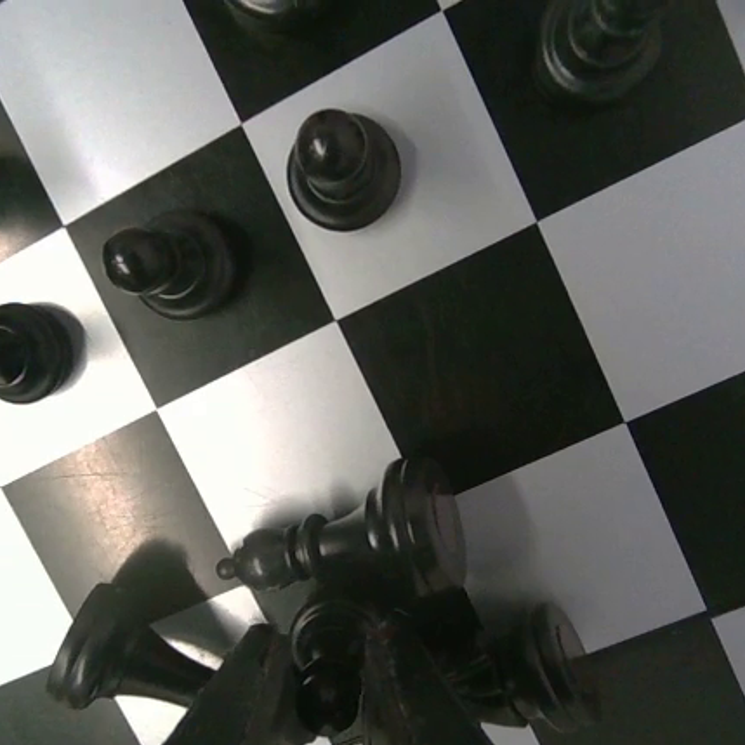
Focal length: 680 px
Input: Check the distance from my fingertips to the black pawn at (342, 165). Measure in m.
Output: roughly 0.065 m
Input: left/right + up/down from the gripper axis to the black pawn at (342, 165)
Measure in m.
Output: 0.002 m right, 0.064 m up
